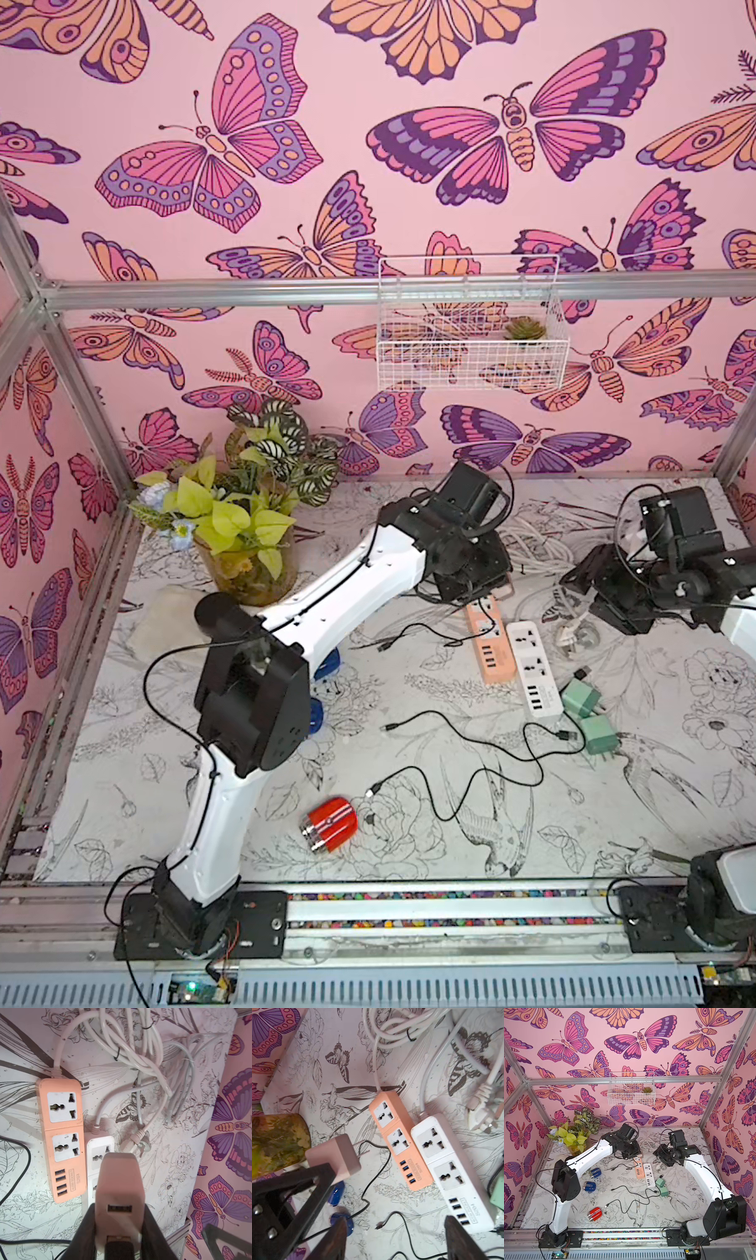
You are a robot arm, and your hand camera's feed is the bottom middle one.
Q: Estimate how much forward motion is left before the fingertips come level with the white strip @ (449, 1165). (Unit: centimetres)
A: 12.8 centimetres
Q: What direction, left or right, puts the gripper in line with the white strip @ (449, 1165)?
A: Right
